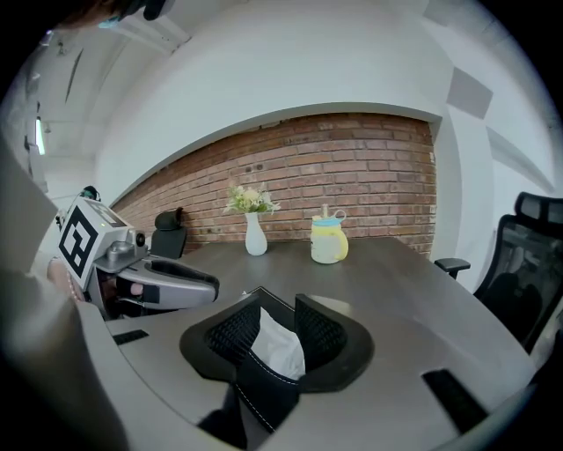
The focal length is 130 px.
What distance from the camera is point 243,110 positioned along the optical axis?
537 millimetres

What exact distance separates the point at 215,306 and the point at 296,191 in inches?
27.60

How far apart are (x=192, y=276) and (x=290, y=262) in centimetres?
41.4

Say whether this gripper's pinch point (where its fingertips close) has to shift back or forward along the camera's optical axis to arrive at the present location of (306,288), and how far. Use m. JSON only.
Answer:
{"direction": "forward", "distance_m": 0.249}

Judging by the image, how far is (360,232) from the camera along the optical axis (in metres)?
0.675

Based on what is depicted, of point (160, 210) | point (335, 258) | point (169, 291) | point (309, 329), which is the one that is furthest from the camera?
point (160, 210)

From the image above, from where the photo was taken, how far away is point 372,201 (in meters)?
0.622

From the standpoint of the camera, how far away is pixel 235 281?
0.424 meters

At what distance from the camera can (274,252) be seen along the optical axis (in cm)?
63.7

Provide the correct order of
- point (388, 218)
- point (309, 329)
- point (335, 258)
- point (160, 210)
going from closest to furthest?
point (309, 329), point (335, 258), point (388, 218), point (160, 210)

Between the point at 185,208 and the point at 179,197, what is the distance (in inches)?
4.14

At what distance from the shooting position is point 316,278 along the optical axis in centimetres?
39.5

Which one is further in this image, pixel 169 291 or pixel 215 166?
pixel 215 166

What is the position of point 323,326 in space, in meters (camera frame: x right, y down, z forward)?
(0.025, 0.056, 0.064)

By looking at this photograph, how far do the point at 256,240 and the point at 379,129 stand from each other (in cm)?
88.1

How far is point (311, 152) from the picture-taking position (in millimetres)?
643

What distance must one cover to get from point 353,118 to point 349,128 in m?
0.065

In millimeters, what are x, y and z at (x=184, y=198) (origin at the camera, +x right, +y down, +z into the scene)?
(-756, -238, 915)

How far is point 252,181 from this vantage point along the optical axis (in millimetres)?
757

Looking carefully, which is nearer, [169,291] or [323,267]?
[169,291]

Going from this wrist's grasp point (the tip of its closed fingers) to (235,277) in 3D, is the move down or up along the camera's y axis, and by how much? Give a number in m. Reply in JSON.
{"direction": "down", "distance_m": 0.122}

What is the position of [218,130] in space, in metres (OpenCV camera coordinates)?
(-0.331, -0.534, 0.594)

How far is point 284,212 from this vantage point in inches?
29.74

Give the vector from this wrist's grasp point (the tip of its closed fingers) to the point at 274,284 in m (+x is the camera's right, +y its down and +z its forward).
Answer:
(-0.010, 0.118, 0.287)

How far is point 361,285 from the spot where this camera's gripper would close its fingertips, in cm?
34.0

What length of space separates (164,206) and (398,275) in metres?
1.633
